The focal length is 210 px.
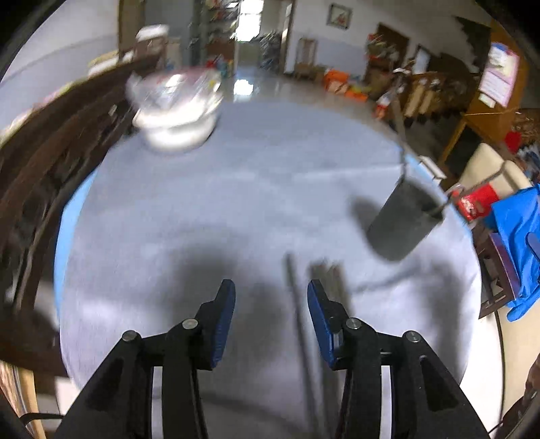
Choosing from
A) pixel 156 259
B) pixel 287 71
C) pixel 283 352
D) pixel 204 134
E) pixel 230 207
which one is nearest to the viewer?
pixel 283 352

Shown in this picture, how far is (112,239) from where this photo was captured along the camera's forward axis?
0.238 meters

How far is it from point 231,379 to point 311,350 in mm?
88

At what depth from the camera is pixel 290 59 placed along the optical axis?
302.6 centimetres

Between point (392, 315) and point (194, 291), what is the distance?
0.251 meters

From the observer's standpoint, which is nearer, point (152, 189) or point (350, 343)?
point (350, 343)

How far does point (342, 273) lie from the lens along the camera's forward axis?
10.05 inches

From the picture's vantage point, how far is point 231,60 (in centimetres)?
290.6

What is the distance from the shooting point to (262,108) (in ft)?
1.811

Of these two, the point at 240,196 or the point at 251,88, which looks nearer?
the point at 240,196

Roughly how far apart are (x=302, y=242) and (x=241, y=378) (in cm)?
18.6

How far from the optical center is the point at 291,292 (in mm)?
233

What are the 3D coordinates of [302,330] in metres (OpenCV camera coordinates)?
(0.038, 0.107, 0.206)

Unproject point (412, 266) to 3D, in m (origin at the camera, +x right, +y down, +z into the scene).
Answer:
(0.229, 0.056, 0.268)

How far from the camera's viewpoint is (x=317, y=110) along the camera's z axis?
0.607 metres

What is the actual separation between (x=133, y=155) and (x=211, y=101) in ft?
0.669

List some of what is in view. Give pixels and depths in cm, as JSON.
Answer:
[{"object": "grey worktop", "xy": [209, 203], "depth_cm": 30.0}]

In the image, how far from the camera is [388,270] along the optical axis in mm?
260
